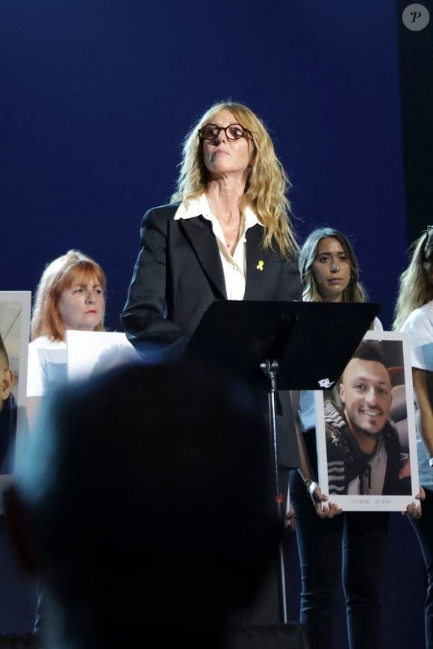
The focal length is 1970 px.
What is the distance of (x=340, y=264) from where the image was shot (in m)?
8.05

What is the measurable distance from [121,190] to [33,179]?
458 mm

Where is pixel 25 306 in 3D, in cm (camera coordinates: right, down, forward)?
(-64, -6, 658)

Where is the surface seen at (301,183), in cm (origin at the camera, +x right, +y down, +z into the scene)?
(43, -72, 1010)

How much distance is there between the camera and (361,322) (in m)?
4.89

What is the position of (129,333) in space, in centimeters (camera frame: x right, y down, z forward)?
(-23, 2, 521)

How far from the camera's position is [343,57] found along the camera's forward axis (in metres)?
10.4

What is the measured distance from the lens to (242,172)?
5.88 m

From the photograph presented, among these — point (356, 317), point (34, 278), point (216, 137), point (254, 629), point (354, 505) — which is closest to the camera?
point (254, 629)

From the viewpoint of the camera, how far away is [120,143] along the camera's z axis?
383 inches

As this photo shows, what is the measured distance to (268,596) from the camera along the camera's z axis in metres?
4.93

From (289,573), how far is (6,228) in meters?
2.12

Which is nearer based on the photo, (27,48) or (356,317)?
(356,317)

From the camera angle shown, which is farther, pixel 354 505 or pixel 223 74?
pixel 223 74

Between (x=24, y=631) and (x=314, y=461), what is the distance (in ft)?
4.66

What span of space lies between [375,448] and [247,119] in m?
1.97

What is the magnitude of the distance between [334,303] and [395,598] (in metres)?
4.61

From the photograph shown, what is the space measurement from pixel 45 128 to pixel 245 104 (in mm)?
1165

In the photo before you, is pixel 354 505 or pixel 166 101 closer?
pixel 354 505

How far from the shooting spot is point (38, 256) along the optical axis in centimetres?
920

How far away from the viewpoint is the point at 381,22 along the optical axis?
10492 millimetres

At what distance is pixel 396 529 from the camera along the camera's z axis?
9.28m

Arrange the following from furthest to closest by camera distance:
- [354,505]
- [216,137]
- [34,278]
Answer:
[34,278] → [354,505] → [216,137]
